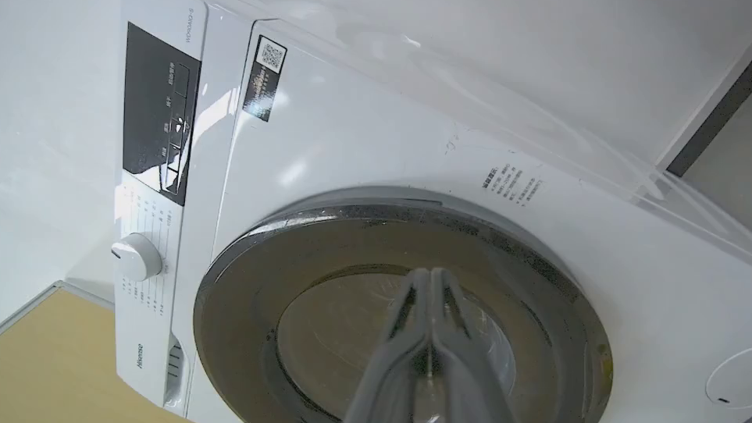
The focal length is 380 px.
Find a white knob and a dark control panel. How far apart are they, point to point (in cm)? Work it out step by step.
White knob: at (136, 257), depth ≈ 42.8 cm
Dark control panel: at (160, 110), depth ≈ 35.5 cm
Offset across the image ≈ 16.0 cm
Depth offset = 42.8 - 35.5 = 7.3 cm
Distance = sqrt(offset across the image^2 + depth offset^2) = sqrt(16.0^2 + 7.3^2) = 17.6 cm
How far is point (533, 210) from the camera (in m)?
0.356
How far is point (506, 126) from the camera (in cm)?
38.0
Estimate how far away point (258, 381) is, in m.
0.491
